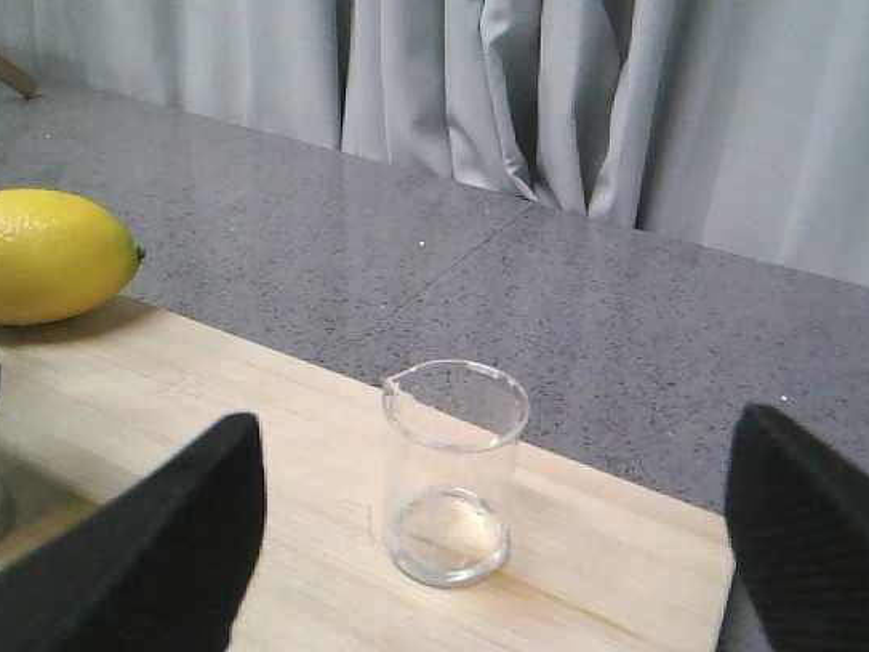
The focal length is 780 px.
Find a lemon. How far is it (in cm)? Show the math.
Position in the image: (63, 252)
Opposite edges: (67, 193), (67, 316)
Size in the image = 316 - 193 = 123 px
Real size ~ 5.8 cm
Depth = focal length * real size / size in the image = 780 * 5.8 / 123 = 36.8 cm
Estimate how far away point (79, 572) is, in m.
0.074
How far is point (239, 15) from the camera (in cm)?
74.6
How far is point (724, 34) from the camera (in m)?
0.588
